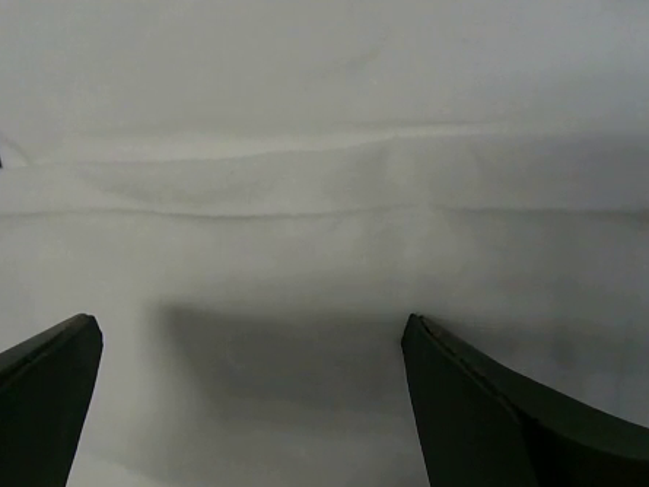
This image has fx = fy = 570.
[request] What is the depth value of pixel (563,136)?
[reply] 13 cm
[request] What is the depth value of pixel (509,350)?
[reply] 15 cm
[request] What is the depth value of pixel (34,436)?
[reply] 10 cm
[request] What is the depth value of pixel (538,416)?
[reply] 9 cm
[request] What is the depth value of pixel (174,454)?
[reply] 19 cm
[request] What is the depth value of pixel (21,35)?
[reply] 16 cm
